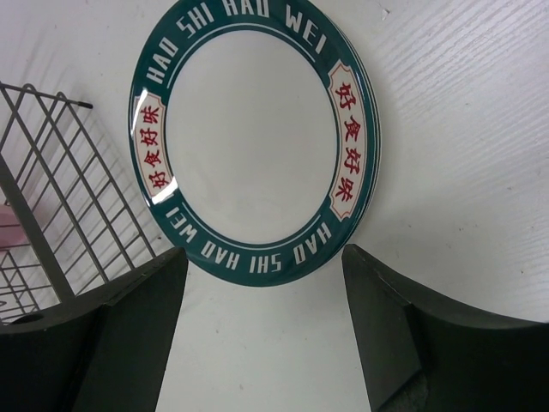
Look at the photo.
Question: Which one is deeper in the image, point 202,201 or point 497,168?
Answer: point 202,201

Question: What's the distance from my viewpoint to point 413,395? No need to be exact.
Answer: ~7 cm

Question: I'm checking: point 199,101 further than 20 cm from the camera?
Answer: yes

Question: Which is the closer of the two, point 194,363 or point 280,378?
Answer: point 280,378

